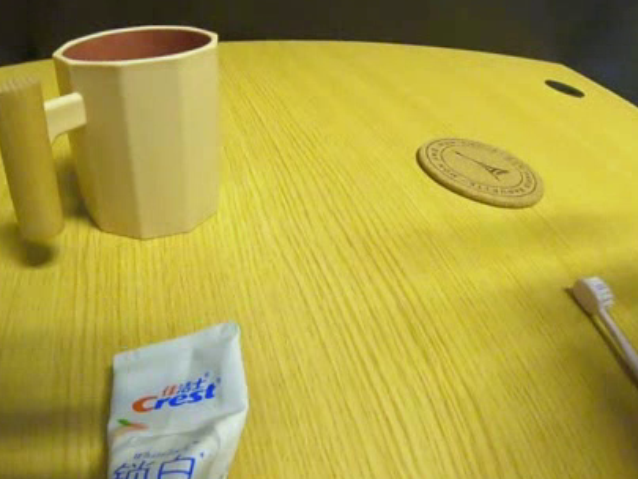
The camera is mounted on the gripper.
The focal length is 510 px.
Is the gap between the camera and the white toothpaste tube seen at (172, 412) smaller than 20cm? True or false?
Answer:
true
